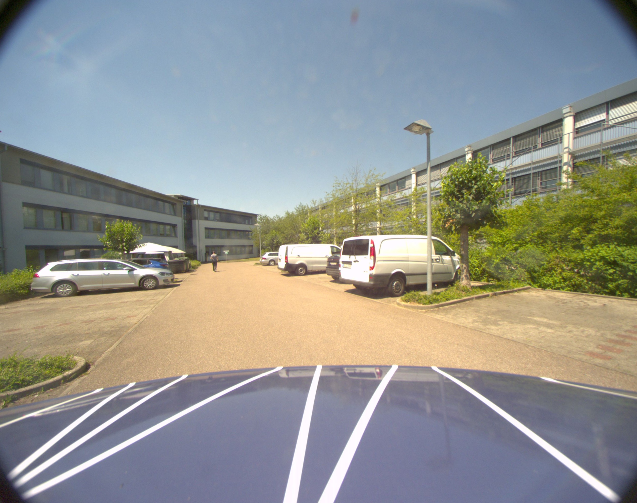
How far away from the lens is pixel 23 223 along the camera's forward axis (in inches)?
648

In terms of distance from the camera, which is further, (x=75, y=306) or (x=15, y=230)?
(x=15, y=230)

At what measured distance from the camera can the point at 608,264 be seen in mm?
5820

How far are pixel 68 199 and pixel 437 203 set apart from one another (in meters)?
28.6

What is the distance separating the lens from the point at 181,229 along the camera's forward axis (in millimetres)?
34740

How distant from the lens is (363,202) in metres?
21.7

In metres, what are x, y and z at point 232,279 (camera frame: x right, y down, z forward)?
(-5.39, 1.56, 13.83)

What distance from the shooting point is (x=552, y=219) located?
744 cm

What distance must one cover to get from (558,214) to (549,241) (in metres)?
1.05

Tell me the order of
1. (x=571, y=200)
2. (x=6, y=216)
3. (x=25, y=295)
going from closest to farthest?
(x=571, y=200) < (x=25, y=295) < (x=6, y=216)

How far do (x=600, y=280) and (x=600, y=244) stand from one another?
1865 mm

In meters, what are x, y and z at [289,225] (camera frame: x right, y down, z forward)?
(-4.52, -4.35, 33.80)

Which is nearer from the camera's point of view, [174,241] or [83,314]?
[83,314]

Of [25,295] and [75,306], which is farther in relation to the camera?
[25,295]

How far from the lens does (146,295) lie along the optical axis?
954cm

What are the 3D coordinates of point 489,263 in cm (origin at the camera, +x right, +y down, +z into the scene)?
(632, 37, 835)

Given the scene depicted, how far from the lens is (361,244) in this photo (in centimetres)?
676

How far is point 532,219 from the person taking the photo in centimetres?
865

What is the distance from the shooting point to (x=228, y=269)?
73.4ft

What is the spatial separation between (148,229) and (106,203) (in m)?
7.57

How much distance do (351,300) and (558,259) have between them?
6.46 metres

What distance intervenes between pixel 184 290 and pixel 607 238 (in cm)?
1472

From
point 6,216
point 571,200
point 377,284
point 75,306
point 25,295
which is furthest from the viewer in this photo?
point 6,216
